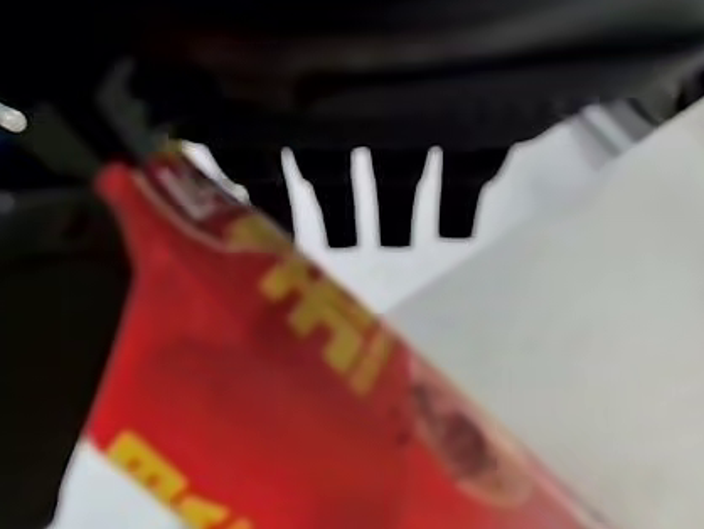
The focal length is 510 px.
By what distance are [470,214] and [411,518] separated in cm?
6.7

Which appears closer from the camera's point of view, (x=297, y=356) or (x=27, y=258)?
(x=27, y=258)

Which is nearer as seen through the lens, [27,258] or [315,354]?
[27,258]

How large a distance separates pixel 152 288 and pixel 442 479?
6.9 centimetres

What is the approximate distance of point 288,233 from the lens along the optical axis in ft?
0.454

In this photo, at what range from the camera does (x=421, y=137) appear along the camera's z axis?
0.073 m

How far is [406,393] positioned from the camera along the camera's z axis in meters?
0.109

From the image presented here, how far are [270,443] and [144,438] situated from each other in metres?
0.023

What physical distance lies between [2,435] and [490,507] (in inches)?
3.45

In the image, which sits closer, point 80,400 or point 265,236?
point 80,400

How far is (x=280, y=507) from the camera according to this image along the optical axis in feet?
0.335

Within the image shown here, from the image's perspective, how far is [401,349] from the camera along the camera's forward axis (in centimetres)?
11.4

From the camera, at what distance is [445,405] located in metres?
0.112

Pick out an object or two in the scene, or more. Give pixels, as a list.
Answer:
- can (352,454)

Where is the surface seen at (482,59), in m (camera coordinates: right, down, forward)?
(0.015, -0.024, 0.057)

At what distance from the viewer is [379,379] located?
0.354 feet

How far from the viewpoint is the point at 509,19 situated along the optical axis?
0.170ft

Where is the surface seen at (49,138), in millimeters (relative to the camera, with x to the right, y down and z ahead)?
(-39, -16, 67)
